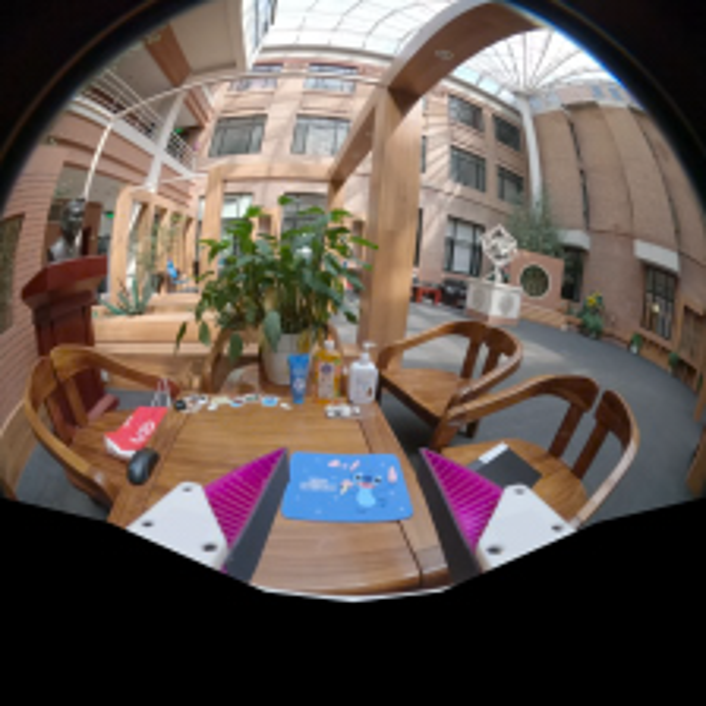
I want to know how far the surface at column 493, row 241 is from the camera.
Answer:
About 536 cm.
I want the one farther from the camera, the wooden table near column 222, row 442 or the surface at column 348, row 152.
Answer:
The surface at column 348, row 152.
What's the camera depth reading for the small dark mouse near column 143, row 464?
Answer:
About 44 cm.
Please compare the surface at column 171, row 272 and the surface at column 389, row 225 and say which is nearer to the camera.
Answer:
The surface at column 389, row 225.
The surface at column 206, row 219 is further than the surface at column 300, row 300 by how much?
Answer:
About 286 cm.
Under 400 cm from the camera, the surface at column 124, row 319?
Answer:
Yes.
